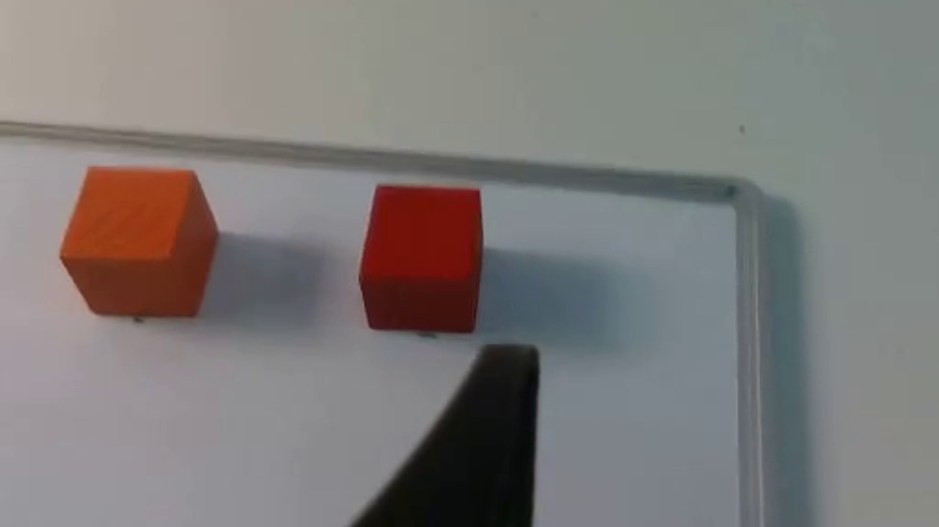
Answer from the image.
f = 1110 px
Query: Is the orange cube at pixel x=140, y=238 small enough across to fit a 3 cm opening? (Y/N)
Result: N.
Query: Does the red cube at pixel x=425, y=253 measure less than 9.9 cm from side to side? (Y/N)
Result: Y.
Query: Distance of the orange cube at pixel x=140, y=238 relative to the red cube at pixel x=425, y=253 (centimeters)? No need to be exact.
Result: 13 cm.
